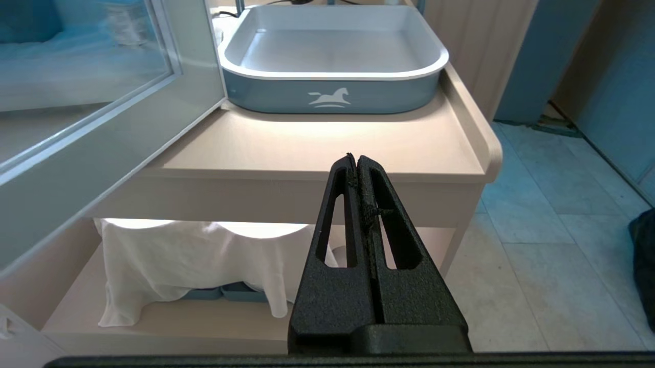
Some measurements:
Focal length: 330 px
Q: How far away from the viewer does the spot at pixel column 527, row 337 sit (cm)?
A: Roughly 110.8 cm from the viewpoint.
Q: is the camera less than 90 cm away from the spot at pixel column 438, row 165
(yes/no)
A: Yes
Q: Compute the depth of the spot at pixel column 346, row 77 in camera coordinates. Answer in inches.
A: Close to 16.9 in.
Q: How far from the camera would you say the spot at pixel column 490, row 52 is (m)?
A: Roughly 0.944 m.
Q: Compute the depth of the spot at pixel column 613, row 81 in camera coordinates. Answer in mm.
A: Around 1705 mm.
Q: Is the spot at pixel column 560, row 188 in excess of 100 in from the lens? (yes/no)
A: No
